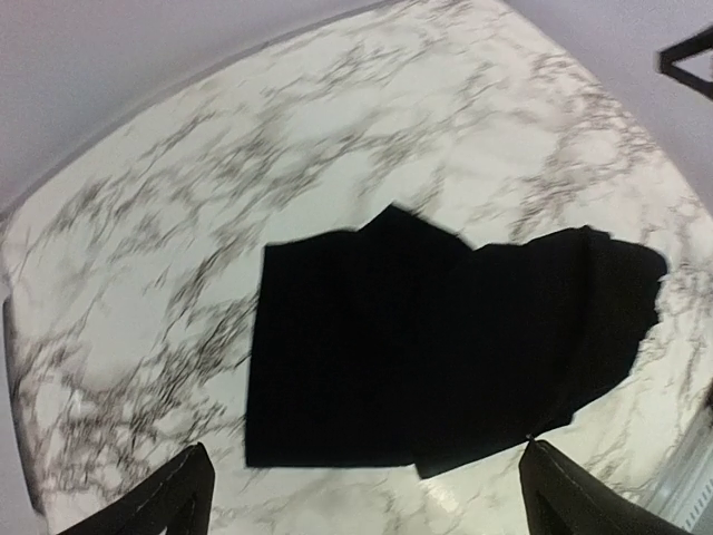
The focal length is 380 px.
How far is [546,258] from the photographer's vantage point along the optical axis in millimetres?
366

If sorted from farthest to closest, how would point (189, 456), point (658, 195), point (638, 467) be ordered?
point (658, 195), point (638, 467), point (189, 456)

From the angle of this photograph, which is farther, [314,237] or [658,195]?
[658,195]

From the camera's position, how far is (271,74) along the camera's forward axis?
0.420 meters

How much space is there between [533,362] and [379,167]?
25.0cm

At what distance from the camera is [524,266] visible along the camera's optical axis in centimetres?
36.0

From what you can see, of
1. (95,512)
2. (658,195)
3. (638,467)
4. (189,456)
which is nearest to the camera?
(189,456)

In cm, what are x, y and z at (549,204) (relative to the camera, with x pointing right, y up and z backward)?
(21.4, 8.1, -39.1)

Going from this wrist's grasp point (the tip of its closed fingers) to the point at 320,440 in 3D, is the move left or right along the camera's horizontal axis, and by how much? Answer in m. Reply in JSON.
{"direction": "left", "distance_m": 0.037}

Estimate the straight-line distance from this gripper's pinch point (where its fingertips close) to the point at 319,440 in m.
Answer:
0.219

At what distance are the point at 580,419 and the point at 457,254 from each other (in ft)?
0.694

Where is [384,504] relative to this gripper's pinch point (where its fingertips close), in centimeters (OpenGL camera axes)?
(1.7, -14.1, -18.6)

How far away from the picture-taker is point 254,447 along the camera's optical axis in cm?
28.5

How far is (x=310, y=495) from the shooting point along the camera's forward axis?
277 mm

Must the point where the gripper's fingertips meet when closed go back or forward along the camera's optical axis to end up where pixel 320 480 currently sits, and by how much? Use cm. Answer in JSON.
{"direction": "forward", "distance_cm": 18.9}

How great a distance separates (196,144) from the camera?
377 mm

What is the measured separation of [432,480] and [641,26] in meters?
0.668

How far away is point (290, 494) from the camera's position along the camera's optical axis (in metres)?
0.275

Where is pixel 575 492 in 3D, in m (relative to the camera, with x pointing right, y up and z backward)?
(0.046, -0.047, -0.063)

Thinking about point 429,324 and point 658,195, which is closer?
point 429,324

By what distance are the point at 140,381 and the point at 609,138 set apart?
25.84 inches

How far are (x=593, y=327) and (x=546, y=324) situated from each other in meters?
0.061

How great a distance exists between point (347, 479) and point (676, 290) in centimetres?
46.0

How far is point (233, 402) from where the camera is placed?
0.972 feet

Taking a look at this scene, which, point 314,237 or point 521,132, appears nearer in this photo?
point 314,237

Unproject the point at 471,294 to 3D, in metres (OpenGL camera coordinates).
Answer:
(0.102, -0.019, -0.345)

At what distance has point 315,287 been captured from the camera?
333mm
